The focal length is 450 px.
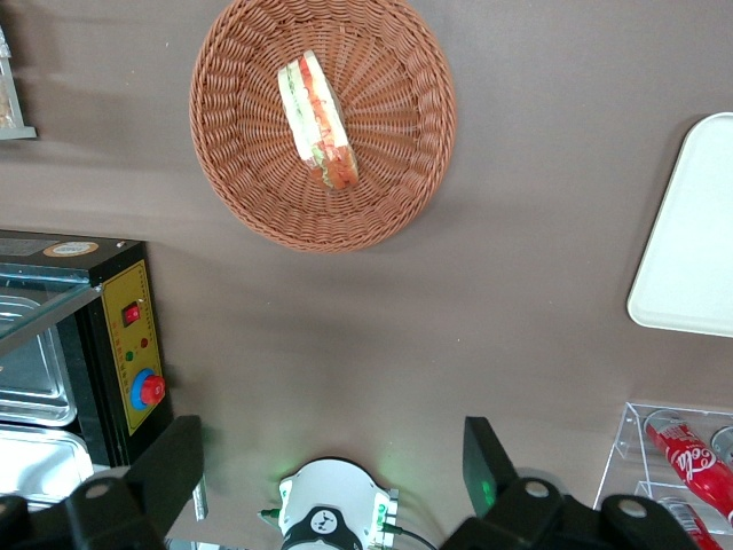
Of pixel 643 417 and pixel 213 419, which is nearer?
pixel 643 417

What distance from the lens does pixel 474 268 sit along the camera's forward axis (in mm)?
584

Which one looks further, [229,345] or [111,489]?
[229,345]

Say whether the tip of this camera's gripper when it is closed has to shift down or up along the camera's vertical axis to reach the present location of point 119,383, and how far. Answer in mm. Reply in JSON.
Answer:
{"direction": "down", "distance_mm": 81}

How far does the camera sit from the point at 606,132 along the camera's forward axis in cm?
50.5

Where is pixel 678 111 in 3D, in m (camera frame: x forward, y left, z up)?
(0.490, -0.343, 0.188)

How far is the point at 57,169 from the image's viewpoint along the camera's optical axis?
0.591 meters

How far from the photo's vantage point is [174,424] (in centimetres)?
13.9

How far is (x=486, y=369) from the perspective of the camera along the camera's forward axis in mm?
641

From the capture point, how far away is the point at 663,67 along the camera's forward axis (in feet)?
1.560

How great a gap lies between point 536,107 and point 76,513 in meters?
0.540

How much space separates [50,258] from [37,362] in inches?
6.78

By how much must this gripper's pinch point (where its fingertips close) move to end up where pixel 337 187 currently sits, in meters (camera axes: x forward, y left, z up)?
(0.346, 0.025, 0.160)

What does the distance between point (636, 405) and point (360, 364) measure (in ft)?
1.323

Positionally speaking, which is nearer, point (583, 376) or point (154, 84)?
point (154, 84)

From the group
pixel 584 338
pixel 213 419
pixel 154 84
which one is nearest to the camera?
pixel 154 84

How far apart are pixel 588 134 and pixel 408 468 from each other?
55.6 cm

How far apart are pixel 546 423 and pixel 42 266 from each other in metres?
0.700

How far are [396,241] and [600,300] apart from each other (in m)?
0.280

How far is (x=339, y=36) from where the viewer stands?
0.486 meters

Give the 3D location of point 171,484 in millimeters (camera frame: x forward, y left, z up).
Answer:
(125, 56, -58)

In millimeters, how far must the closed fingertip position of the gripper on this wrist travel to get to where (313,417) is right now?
573

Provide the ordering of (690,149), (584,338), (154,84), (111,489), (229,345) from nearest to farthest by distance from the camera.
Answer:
(111,489)
(690,149)
(154,84)
(584,338)
(229,345)

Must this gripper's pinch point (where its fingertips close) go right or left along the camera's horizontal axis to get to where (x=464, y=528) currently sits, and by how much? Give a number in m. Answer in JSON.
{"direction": "right", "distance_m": 0.030}

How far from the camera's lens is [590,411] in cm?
65.0

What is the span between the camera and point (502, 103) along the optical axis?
505 mm

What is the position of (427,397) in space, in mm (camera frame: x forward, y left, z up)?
(670, -88, -174)
